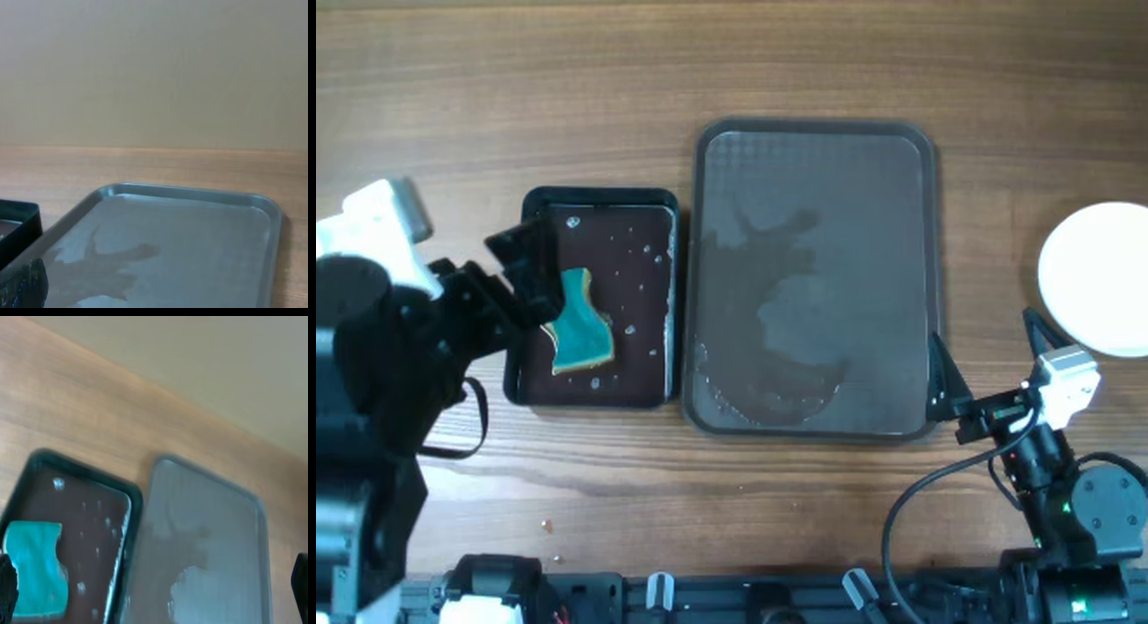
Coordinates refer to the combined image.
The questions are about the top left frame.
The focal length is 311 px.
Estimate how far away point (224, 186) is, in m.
0.51
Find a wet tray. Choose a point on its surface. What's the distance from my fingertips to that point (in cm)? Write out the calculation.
Where the fingertips would meet: pixel (195, 272), depth ≈ 9.5 cm
Wet tray: pixel (178, 246), depth ≈ 38.3 cm
Ahead = object depth − fingertip depth = 38.3 − 9.5 = 28.8 cm
Right of the fingertips ≈ -2.1 cm
Down from the fingertips ≈ 7.3 cm
Total distance = √(ahead² + right² + down²) = √(28.8² + (-2.1)² + 7.3²) = 29.8 cm
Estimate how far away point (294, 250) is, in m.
0.36
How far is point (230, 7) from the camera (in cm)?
52.7
